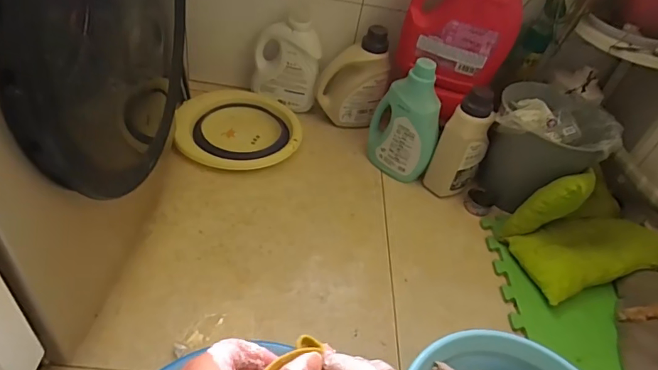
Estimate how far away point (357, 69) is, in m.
1.147
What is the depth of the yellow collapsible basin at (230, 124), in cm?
115.4
